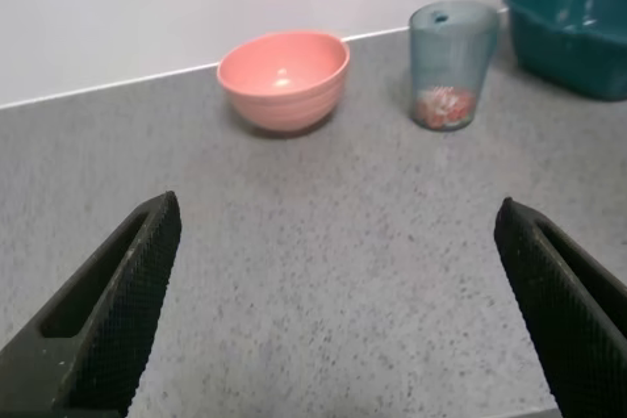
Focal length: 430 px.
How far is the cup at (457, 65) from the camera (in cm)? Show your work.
Physical size ~ 7.4 cm
Edges: (410, 65), (488, 65)
Size in pixels = 488 - 410 = 78 px
Depth = focal length * physical size / size in pixels = 430 * 7.4 / 78 = 40.8 cm
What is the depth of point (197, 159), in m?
0.485
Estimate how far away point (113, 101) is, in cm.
60.8
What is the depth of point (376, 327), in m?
0.315
